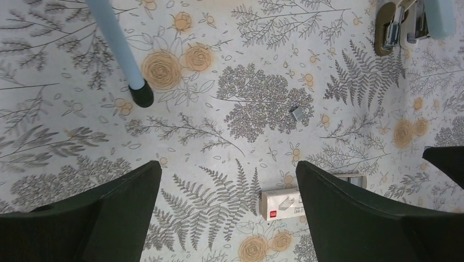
Input: Find: distance between gripper tips and the small white box at (280, 202).
Output: Approximately 6.2 inches
Input: By how much should the gripper move forward to bring its tips level with the stapler?
Output: Approximately 9.7 inches
Input: Left/right offset of the stapler with respect to the end effector?
Output: 9.8 inches right
